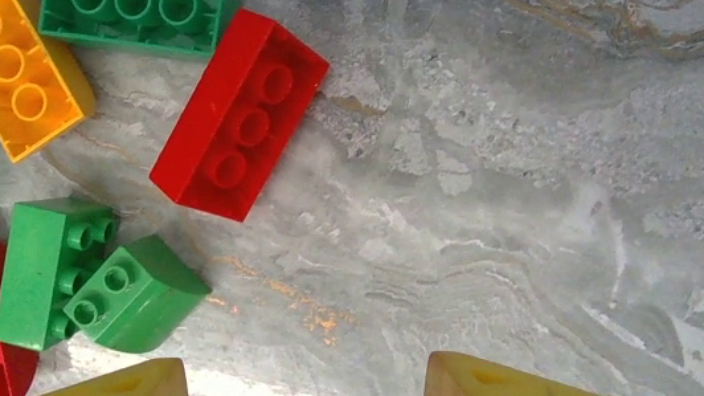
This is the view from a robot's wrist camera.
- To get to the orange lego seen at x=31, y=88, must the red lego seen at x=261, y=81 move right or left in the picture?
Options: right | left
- left
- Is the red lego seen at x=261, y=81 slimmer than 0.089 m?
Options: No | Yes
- Yes
